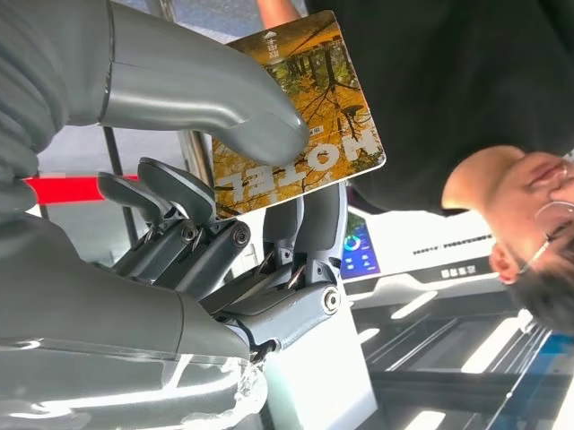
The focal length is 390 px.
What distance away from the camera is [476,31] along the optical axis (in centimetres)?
57.3

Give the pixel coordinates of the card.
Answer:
(304, 112)

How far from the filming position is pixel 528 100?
22.40 inches

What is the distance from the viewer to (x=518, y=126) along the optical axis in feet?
1.879

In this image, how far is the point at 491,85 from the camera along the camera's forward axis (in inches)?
22.44

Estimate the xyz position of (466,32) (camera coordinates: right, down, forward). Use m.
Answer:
(0.274, -0.278, 0.578)

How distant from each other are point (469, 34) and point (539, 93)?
0.139m

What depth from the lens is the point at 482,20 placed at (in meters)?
0.573

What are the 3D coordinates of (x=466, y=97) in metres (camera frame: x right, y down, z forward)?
(0.277, -0.181, 0.583)

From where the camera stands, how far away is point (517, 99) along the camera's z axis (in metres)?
0.567

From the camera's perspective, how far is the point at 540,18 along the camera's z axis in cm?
56.7

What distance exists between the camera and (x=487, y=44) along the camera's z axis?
570mm
